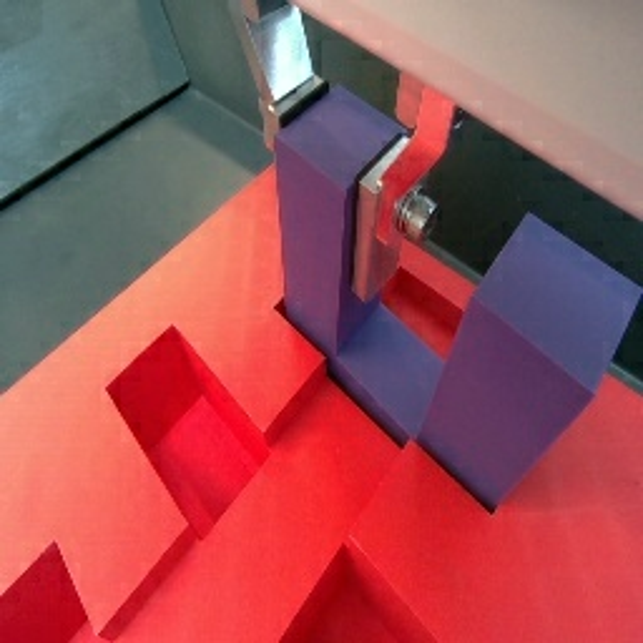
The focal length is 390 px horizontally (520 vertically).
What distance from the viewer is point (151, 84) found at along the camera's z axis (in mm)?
381

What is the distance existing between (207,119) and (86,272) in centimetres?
15.8

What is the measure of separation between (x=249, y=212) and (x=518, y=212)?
0.488ft

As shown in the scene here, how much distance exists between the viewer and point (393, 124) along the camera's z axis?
131 mm

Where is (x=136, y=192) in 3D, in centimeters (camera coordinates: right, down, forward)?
(-14.5, -7.9, 31.8)

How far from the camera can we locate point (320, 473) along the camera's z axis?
0.14 metres

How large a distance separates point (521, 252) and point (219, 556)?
11.8cm

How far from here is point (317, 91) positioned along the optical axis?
0.14 m

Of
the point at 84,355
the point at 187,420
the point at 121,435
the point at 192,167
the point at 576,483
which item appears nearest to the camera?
the point at 576,483

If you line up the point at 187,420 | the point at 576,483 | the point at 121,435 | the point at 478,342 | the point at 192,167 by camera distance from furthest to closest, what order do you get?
the point at 192,167 > the point at 187,420 > the point at 121,435 > the point at 576,483 > the point at 478,342

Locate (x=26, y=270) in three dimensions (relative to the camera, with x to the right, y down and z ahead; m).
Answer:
(-0.210, -0.028, 0.283)

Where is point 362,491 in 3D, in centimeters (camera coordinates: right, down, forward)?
(1.7, 4.6, 14.1)

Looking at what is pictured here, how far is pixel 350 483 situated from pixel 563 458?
72 millimetres

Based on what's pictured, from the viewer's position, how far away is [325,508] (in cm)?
13.9

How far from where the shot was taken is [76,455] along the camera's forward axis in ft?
0.48

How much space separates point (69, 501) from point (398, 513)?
11.5cm

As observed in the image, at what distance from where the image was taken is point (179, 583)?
130 mm

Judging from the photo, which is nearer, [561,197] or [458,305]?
[458,305]

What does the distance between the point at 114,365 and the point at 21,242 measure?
203 millimetres

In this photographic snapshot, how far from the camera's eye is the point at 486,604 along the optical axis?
11.2 centimetres

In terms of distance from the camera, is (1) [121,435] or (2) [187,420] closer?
(1) [121,435]

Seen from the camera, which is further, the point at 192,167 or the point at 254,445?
the point at 192,167

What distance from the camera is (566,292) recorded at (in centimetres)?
9.9
